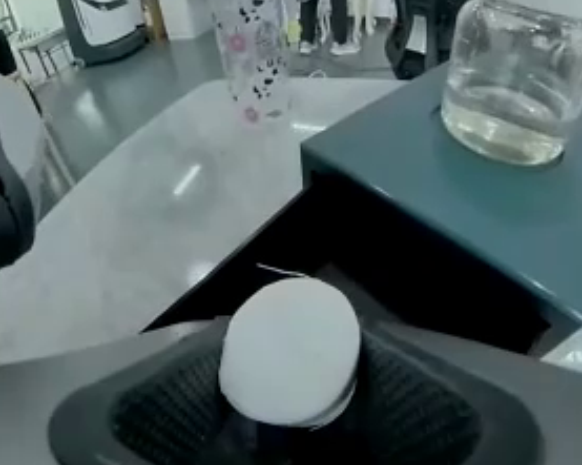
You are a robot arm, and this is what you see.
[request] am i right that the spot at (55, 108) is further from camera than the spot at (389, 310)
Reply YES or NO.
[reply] YES.
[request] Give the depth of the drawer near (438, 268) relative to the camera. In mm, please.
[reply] 139mm.
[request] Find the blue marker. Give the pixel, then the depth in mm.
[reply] This photo doesn't show any blue marker.
